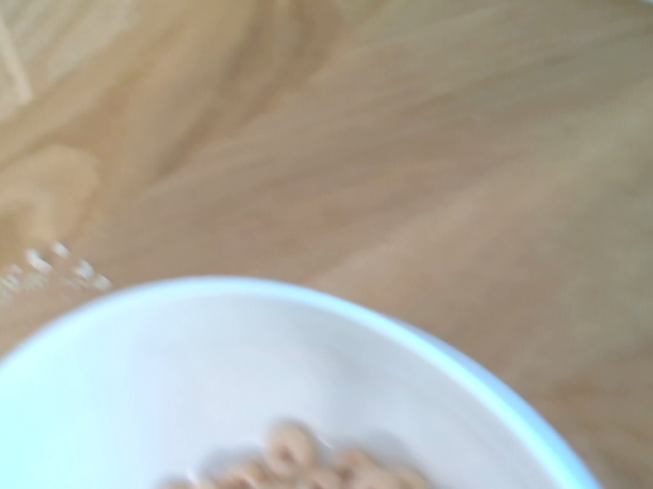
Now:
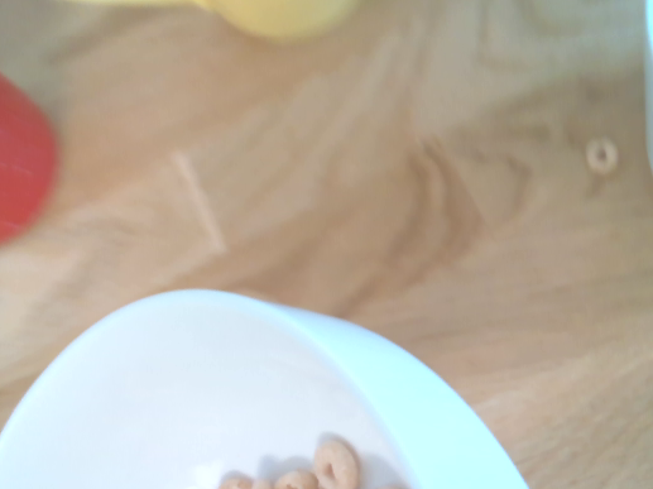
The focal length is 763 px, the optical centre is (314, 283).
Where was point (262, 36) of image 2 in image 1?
out of view
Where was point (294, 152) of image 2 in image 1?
out of view
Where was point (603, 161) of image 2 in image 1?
out of view
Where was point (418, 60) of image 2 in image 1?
out of view
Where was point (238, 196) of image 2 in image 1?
[45, 26]
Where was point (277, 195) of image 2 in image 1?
[90, 18]
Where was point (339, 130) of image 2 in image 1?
out of view
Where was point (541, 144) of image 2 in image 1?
out of view
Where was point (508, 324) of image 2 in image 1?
[375, 155]
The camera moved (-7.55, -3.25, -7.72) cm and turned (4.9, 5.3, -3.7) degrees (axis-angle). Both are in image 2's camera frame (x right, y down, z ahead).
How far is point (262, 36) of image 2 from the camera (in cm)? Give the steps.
Match in image 1: out of view, so can't triangulate
Depth ≈ 34.4 cm
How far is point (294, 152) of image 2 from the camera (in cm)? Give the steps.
Match in image 1: out of view, so can't triangulate
Depth ≈ 33.0 cm
